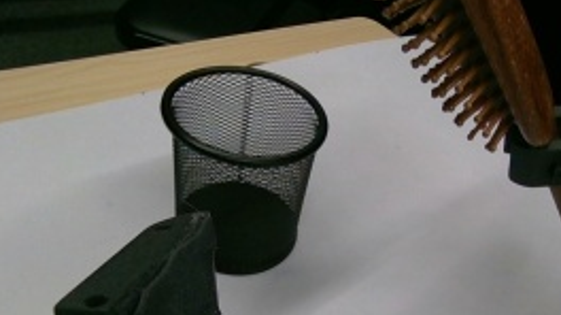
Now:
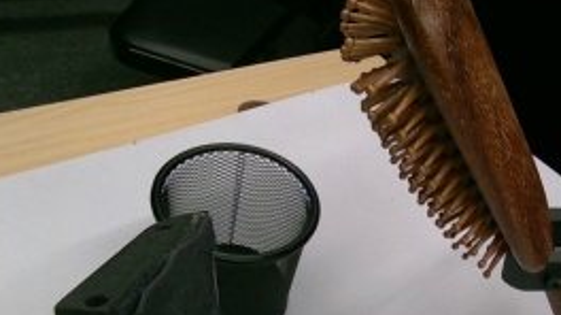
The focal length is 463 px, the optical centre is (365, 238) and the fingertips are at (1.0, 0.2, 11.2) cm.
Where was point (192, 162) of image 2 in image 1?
[198, 84]
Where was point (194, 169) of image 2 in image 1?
[200, 91]
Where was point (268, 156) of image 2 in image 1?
[276, 79]
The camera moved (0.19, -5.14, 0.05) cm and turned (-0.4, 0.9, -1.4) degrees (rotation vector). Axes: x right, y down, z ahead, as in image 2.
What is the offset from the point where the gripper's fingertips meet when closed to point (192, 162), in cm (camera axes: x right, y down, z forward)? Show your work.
Match in image 1: (198, 84)
Lens distortion: small
With the camera's turn undone = (198, 84) rotated by (0.4, -0.9, 1.4) degrees = (193, 75)
Shift in y = 75 - 162 = -87 px
Pixels from centre = 75 - 238 = -163 px
Depth = (focal length * move down - pixels from centre * move ahead) / shift = (463 * (-5.14) - (-163) * 0.05) / (-87) = (-2379.82 - (-8.15)) / (-87) = -2371.67 / (-87) = 27.3 cm
Right of the camera = (x - centre x) * depth / focal length = (192 - 365) * 27.3 / 463 = -10.2 cm
Down from the camera = (y - centre y) * depth / focal length = (162 - 238) * 27.3 / 463 = -4.5 cm
From the fingertips = (right, down, depth) - fingertips = (-10.2, -4.5, 27.3) - (1.0, 0.2, 11.2) = (-11.2, -4.7, 16.1) cm
Would the fingertips close on that exact spot? no
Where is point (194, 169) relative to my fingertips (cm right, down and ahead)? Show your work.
Match in image 1: (200, 91)
Lens distortion: small
With the camera's turn undone = (200, 91) rotated by (0.4, -0.9, 1.4) degrees = (195, 82)
Shift in y = 82 - 169 = -87 px
Pixels from centre = 82 - 238 = -156 px
Depth = (focal length * move down - pixels from centre * move ahead) / shift = (463 * (-5.14) - (-156) * 0.05) / (-87) = (-2379.82 - (-7.8)) / (-87) = -2372.02 / (-87) = 27.3 cm
Right of the camera = (x - centre x) * depth / focal length = (194 - 365) * 27.3 / 463 = -10.1 cm
Down from the camera = (y - centre y) * depth / focal length = (169 - 238) * 27.3 / 463 = -4.1 cm
From the fingertips = (right, down, depth) - fingertips = (-10.1, -4.1, 27.3) - (1.0, 0.2, 11.2) = (-11.1, -4.3, 16.1) cm
Would the fingertips close on that exact spot? no
